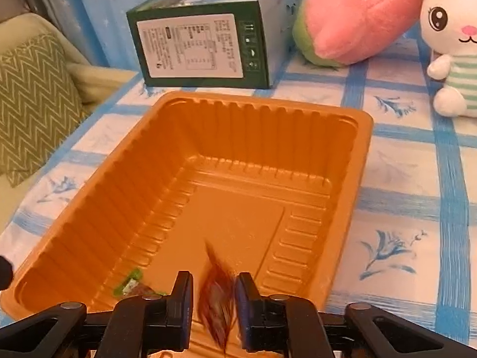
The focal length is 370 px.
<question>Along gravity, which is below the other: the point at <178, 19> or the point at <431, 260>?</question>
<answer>The point at <431, 260>.</answer>
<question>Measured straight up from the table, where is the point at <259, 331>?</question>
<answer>Approximately 15.8 cm.</answer>
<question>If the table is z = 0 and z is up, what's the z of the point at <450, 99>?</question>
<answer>Approximately 3.2 cm.</answer>
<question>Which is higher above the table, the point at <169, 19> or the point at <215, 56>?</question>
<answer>The point at <169, 19>.</answer>
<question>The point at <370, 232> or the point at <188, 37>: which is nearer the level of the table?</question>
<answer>The point at <370, 232>.</answer>
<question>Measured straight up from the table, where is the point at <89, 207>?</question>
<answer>Approximately 5.4 cm.</answer>
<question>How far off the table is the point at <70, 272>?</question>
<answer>Approximately 3.1 cm.</answer>
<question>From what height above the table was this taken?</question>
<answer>Approximately 24.8 cm.</answer>
